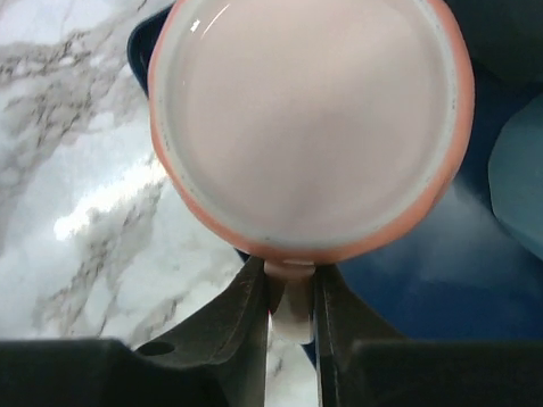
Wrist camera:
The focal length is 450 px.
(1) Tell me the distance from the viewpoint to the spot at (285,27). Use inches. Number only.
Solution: 4.1
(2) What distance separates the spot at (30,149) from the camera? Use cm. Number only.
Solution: 21.6
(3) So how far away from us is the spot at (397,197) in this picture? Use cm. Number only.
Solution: 10.5
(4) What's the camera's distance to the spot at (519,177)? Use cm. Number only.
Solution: 17.1
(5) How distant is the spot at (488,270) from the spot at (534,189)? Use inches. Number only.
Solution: 2.6
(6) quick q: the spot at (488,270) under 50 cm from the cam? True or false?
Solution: True.
